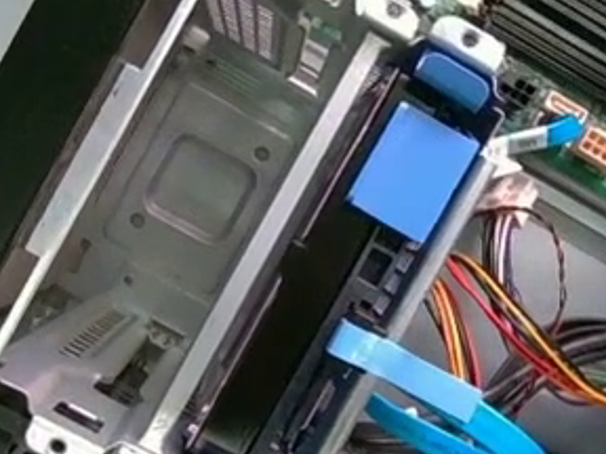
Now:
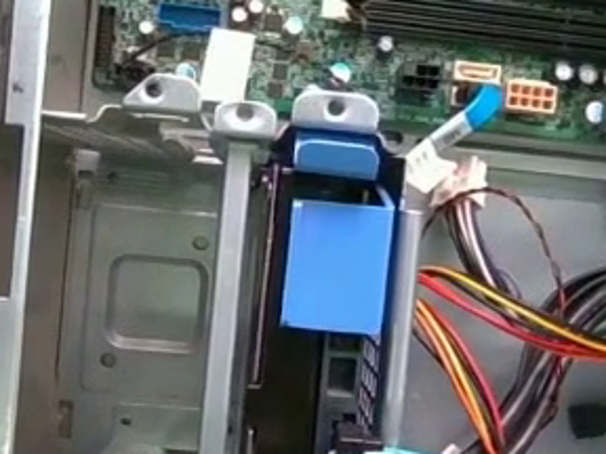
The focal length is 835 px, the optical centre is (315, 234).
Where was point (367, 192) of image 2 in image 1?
[460, 127]
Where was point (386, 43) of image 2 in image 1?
hidden
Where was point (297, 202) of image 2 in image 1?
[404, 104]
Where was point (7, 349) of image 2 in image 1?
[119, 113]
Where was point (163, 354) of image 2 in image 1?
[185, 236]
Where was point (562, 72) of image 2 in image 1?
out of view
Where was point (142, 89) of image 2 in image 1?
out of view
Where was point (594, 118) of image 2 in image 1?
out of view
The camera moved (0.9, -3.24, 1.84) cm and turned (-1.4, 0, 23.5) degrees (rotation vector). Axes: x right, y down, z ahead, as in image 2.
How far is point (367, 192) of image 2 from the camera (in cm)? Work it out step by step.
In image 1: (460, 127)
Lens distortion: small
With the camera's turn undone = (460, 127) rotated by (1.4, 0, -23.5) degrees = (402, 58)
Shift in y = 58 - 192 = -134 px
Pixels from centre = 58 - 234 = -176 px
Depth = (focal length * move down - pixels from centre * move ahead) / shift = (835 * (-3.24) - (-176) * 1.84) / (-134) = (-2705.4 - (-323.84)) / (-134) = -2381.56 / (-134) = 17.8 cm
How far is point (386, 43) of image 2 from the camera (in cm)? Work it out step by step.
In image 1: hidden, so can't triangulate
Estimated depth: about 29.8 cm
